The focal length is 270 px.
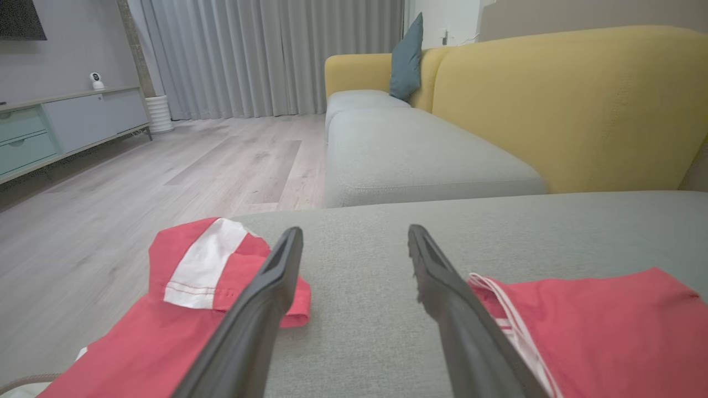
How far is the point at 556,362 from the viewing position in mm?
190

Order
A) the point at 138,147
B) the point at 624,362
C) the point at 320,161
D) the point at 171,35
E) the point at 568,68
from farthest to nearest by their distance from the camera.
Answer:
the point at 171,35 > the point at 138,147 > the point at 320,161 > the point at 568,68 > the point at 624,362

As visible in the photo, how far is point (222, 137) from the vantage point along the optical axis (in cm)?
258.7

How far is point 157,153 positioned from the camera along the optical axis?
214.5 cm

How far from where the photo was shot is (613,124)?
0.562 m

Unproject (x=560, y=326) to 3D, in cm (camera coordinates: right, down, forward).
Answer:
(16.6, 9.4, 21.1)

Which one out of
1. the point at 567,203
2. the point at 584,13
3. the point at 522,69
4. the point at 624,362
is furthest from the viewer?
the point at 584,13

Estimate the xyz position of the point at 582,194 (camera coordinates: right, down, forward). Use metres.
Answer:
(0.429, -0.030, 0.495)

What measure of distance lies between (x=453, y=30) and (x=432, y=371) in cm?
234.4

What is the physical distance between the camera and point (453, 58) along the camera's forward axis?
4.297ft

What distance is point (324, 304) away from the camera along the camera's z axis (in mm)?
277

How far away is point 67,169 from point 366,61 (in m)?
2.588

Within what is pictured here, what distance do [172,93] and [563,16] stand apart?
4027 millimetres

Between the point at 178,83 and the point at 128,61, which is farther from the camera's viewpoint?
the point at 178,83

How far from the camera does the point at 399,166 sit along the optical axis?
27.32 inches

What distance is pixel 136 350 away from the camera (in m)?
0.216

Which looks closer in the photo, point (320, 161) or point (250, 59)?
point (320, 161)

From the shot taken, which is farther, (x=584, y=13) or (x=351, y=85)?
(x=351, y=85)

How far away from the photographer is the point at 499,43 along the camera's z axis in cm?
99.8

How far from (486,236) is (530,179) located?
428 millimetres

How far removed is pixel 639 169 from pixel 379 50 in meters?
3.408

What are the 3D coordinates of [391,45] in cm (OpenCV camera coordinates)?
(46.7, -208.1, 335.5)

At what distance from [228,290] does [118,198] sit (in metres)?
1.674
